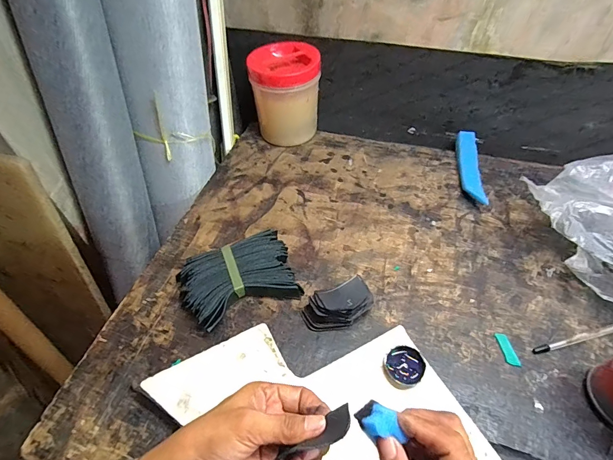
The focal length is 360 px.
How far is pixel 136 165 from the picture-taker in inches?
22.16

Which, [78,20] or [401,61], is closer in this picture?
[78,20]

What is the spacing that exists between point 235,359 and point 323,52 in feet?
1.774

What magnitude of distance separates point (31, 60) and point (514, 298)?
0.681 metres

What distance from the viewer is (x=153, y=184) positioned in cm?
58.9

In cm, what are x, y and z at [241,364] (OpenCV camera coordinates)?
(-7.1, 14.6, 38.3)

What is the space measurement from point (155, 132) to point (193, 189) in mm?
106

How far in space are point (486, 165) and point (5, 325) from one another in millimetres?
949

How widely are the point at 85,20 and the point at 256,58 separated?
0.253 meters

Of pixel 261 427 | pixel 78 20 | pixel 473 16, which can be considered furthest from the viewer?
pixel 473 16

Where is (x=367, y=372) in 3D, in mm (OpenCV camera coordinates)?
(64, 151, 375)

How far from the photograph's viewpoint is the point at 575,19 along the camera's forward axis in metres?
0.515

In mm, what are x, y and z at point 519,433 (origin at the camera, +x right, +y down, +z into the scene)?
(212, 204, 356)

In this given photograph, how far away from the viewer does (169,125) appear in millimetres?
533

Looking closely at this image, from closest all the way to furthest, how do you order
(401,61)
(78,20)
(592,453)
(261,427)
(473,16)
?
1. (261,427)
2. (592,453)
3. (78,20)
4. (473,16)
5. (401,61)

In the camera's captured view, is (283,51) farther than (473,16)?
Yes

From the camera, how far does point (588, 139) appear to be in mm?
609

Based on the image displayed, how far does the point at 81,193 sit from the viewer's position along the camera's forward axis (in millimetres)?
553

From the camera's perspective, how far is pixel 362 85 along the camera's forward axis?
2.217 feet

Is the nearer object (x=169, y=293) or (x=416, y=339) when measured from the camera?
(x=416, y=339)

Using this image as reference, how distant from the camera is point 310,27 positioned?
635 mm

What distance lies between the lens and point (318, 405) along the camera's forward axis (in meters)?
0.279

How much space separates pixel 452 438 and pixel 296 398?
11.9cm
